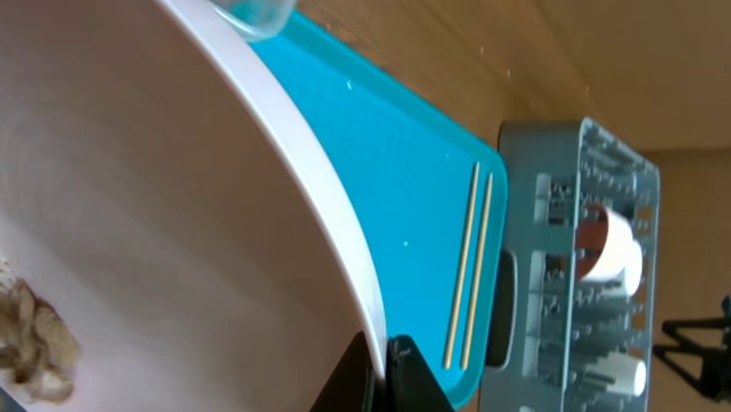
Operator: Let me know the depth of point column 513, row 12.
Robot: That's 22.5 in.
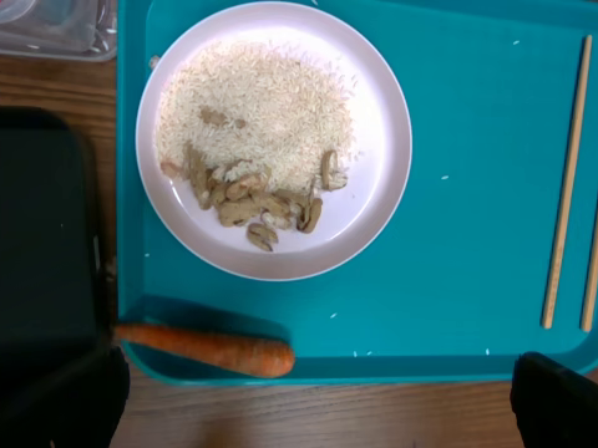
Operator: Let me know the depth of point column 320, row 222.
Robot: That's 11.8 in.
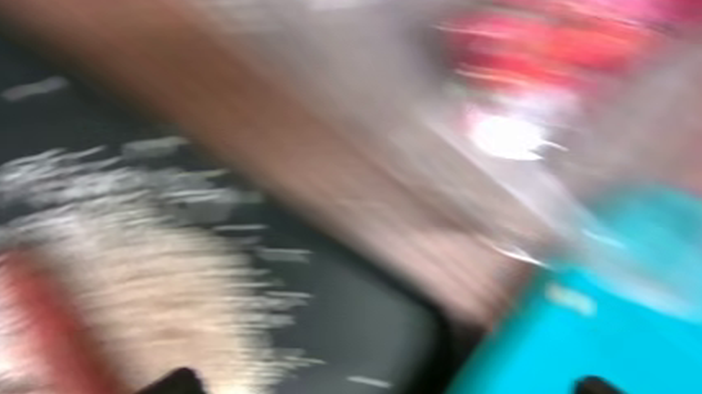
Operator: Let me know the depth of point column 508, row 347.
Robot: That's 9.3 in.
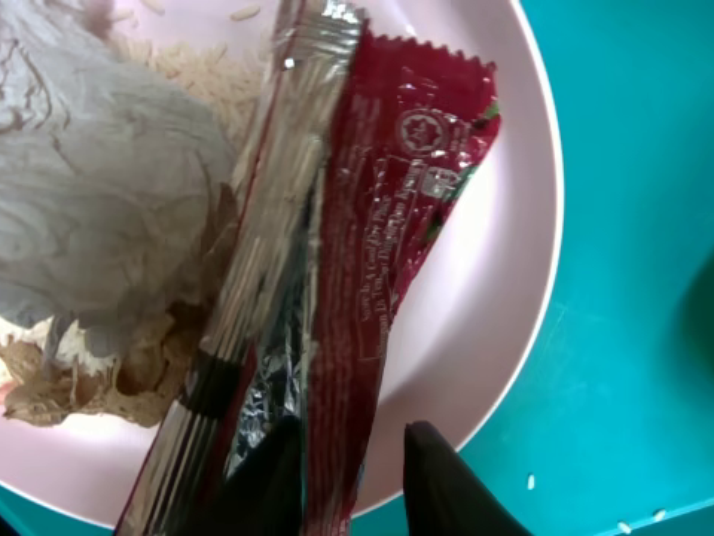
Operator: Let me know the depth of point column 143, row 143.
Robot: That's 3.8 in.
